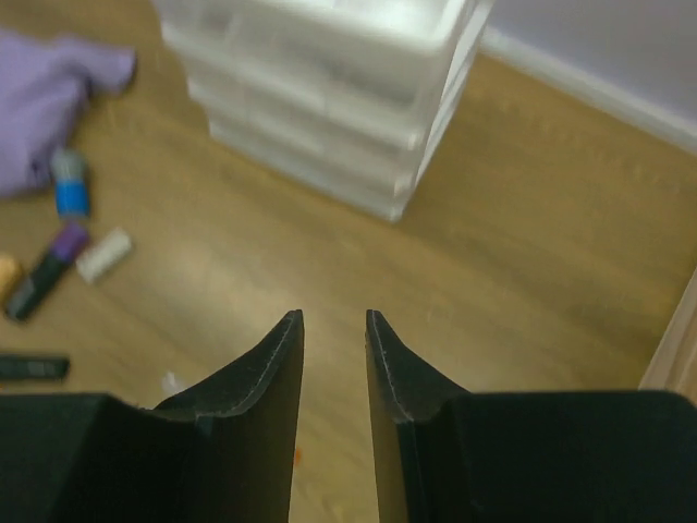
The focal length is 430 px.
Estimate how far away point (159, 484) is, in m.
0.046
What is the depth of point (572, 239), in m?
0.443
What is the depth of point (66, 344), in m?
0.406
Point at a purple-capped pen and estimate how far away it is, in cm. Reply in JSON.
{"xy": [71, 240], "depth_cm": 42.3}
